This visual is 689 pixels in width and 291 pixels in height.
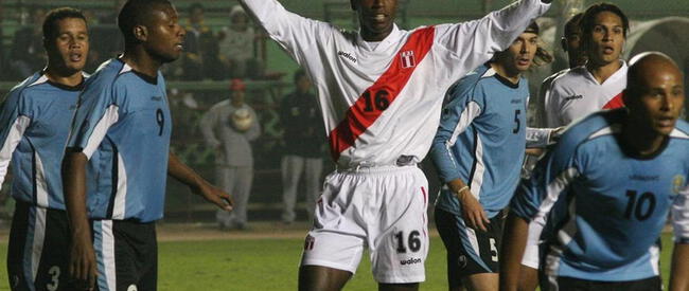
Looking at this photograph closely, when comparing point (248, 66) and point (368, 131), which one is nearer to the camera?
point (368, 131)

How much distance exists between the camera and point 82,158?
40.1 ft

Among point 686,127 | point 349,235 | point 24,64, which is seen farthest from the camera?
point 24,64

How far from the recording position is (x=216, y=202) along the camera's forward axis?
1371 cm

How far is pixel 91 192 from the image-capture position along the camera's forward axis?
1267 cm

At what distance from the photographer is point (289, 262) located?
1145 inches

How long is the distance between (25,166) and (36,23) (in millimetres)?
23522

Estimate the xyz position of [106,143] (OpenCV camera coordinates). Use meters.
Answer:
(-1.05, -0.01, 12.55)

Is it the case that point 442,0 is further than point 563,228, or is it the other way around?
point 442,0

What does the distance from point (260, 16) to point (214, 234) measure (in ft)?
71.3

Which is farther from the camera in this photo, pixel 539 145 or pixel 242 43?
pixel 242 43

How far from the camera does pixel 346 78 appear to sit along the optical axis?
45.2ft

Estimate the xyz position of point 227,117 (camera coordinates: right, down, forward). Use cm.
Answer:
(-151, -35, 3669)

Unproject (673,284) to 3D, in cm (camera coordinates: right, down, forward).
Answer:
(129, 54, 1113)

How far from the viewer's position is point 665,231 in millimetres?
35937

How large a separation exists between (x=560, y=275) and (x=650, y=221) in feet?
1.38

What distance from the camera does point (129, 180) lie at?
12.7 m

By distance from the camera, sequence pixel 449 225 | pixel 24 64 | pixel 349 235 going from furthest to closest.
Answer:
pixel 24 64 → pixel 449 225 → pixel 349 235

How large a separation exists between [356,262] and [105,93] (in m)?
1.69

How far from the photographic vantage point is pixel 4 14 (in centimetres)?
3969

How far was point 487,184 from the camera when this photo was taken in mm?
16422

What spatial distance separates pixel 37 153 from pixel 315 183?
2222cm

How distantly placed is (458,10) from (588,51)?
2288 cm
